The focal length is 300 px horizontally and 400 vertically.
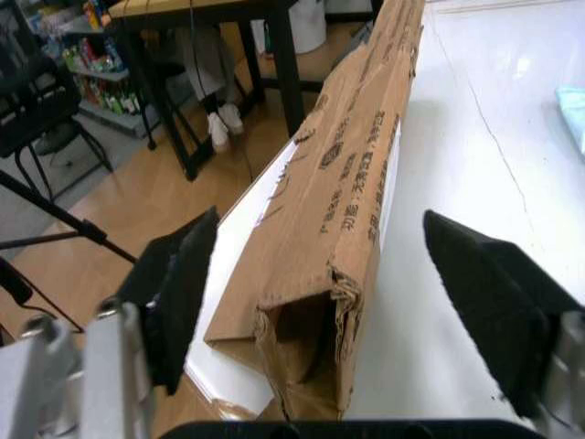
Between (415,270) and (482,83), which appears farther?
(482,83)

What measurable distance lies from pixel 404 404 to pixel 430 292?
0.150ft

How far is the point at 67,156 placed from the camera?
2.43 m

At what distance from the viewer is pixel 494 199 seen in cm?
16.9

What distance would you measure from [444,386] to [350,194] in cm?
7.9

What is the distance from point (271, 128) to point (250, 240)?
5.695 feet

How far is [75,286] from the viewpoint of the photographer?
1.44 meters

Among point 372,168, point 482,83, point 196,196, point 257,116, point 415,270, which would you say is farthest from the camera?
point 257,116

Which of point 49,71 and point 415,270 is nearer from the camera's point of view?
point 415,270

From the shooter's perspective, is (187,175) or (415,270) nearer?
(415,270)

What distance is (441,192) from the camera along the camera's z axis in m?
0.18

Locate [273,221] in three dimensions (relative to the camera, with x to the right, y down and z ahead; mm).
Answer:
(-9, 0, 166)

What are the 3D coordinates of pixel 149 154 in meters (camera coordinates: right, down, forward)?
(-0.988, -0.354, 2.067)

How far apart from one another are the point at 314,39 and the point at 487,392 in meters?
2.50

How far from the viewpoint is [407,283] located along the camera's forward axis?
0.15 metres

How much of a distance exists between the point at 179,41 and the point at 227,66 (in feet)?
0.83

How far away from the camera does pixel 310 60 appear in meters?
2.26

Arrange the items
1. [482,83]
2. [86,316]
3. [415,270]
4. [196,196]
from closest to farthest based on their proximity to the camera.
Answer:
[415,270] < [482,83] < [86,316] < [196,196]

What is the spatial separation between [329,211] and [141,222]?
1743 millimetres

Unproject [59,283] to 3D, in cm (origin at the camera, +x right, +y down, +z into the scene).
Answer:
(-117.1, 23.9, 148.6)

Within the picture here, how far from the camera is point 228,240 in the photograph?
209mm

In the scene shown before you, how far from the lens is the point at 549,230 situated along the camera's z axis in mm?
150

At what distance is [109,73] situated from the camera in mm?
2170
